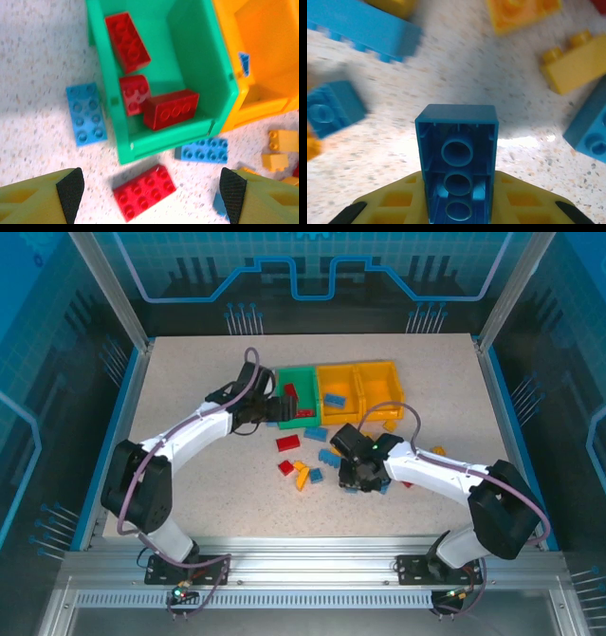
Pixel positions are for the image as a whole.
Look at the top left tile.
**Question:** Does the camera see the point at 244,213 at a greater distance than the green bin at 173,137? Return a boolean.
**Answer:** false

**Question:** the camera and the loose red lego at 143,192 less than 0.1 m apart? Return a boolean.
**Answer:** false

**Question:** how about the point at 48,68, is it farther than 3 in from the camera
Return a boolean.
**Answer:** true

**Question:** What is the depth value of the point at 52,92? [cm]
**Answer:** about 19.9 cm

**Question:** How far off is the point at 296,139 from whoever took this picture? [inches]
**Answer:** about 10.6 in

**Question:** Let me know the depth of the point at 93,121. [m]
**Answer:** about 0.188 m

